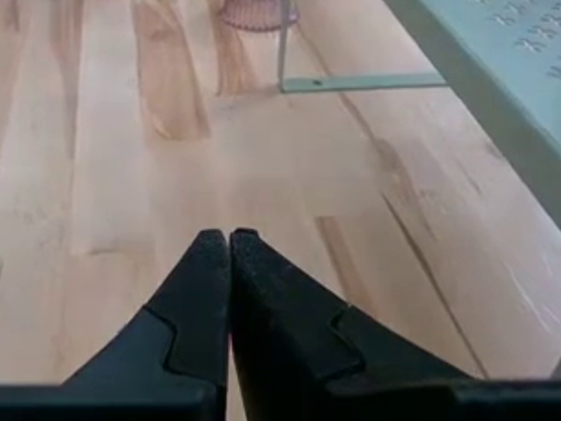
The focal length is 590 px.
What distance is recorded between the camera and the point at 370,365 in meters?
0.066

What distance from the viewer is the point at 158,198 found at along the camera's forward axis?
1.089 ft

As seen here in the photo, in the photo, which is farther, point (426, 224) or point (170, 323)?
point (426, 224)

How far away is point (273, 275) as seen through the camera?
8.8cm

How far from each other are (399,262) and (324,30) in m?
0.257

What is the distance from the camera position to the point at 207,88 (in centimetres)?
42.0

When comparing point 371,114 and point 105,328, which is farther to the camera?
point 371,114

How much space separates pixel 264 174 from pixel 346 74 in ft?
0.441

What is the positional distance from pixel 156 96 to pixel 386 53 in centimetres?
18.5

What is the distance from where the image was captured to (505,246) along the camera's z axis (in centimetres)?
32.9

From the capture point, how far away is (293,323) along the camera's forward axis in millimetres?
74

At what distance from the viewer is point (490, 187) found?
363 mm

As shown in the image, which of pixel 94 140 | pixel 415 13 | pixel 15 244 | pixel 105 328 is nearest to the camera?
pixel 415 13

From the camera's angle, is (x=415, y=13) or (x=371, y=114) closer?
(x=415, y=13)

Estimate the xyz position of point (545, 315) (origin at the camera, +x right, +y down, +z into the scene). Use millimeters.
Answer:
(118, 47, 297)

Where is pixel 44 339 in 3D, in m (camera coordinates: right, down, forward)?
(-0.105, 0.058, 0.258)

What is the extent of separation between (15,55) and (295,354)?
0.444 metres

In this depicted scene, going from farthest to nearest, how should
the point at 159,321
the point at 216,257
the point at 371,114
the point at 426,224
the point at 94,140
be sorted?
the point at 371,114 → the point at 94,140 → the point at 426,224 → the point at 216,257 → the point at 159,321

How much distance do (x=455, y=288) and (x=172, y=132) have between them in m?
0.189

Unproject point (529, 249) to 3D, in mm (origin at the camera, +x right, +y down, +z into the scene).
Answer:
(124, 19, 329)

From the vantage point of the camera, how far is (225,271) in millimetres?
88

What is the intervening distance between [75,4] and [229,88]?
0.201 meters

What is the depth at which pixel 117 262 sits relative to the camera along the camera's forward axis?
295mm
